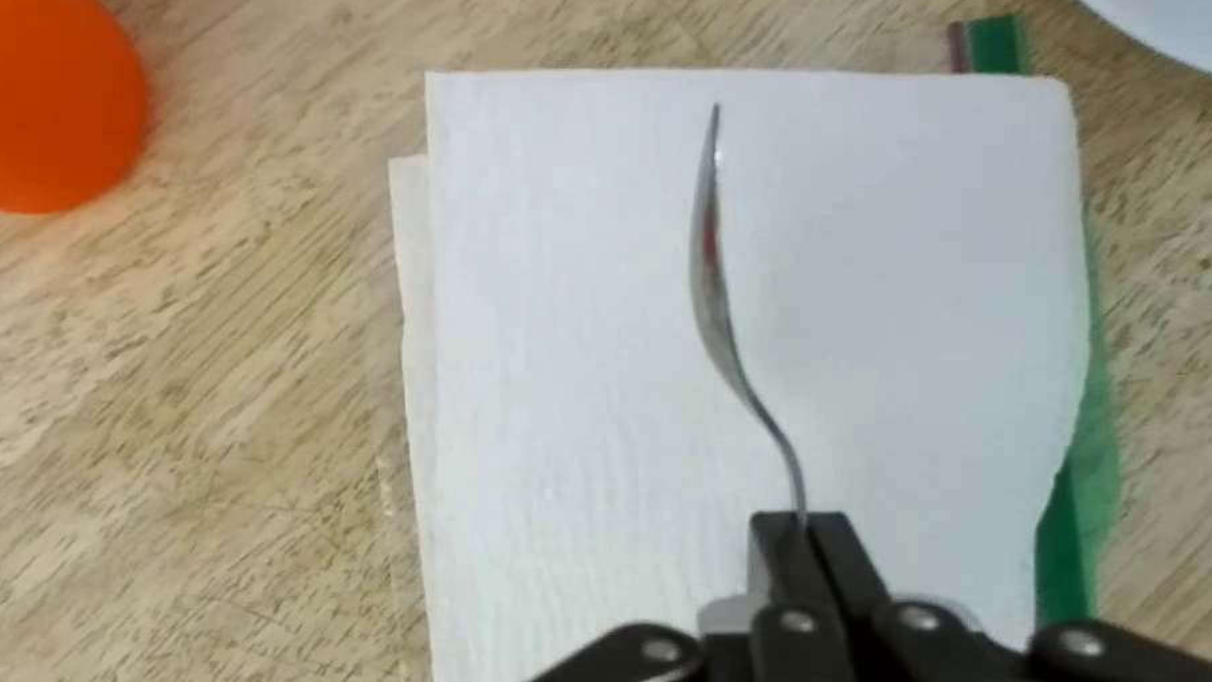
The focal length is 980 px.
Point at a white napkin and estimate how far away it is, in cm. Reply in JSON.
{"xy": [596, 458], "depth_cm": 24.1}
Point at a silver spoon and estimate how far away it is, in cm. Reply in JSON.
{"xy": [709, 297], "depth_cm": 24.0}
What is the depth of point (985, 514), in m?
0.24
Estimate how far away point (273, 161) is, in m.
0.26
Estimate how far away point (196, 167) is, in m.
0.26
